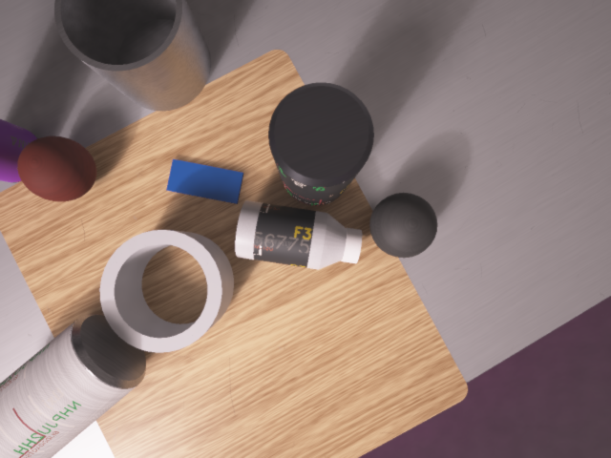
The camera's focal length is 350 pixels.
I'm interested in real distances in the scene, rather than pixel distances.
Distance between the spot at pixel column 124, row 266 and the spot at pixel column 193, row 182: 9.6 cm
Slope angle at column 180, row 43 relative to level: 90°
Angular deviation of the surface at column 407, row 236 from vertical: 68°
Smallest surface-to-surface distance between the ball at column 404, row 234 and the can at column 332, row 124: 3.0 cm
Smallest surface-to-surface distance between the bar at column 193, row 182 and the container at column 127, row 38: 4.8 cm
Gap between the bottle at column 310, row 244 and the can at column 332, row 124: 0.6 cm
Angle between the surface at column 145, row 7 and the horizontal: 90°
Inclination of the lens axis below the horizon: 88°
